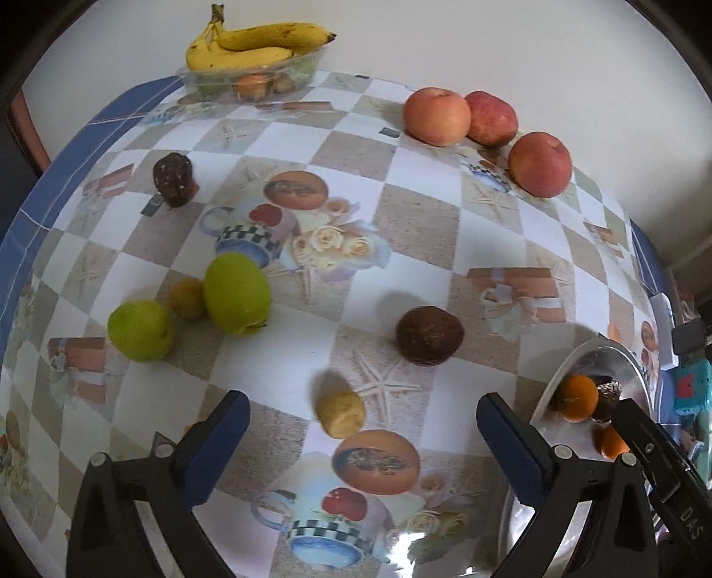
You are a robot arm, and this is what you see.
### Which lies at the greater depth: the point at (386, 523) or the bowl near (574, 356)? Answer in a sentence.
Given the point at (386, 523) and the bowl near (574, 356), the farther one from the lens is the bowl near (574, 356).

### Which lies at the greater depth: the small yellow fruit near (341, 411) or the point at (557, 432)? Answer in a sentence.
Given the small yellow fruit near (341, 411) and the point at (557, 432), the farther one from the lens is the point at (557, 432).

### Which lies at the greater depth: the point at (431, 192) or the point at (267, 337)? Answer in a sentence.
Given the point at (431, 192) and the point at (267, 337), the farther one from the lens is the point at (431, 192).

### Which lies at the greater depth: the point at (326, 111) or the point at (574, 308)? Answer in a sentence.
Given the point at (326, 111) and the point at (574, 308), the farther one from the lens is the point at (326, 111).

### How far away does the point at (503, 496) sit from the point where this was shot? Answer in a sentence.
The distance from the camera to the point at (503, 496) comes out to 142 mm.

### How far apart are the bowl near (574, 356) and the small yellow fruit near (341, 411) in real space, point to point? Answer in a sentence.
The actual distance between the bowl near (574, 356) and the small yellow fruit near (341, 411) is close to 167 mm.

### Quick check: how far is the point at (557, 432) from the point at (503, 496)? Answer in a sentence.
From the point at (557, 432) to the point at (503, 496) it is 69 mm.

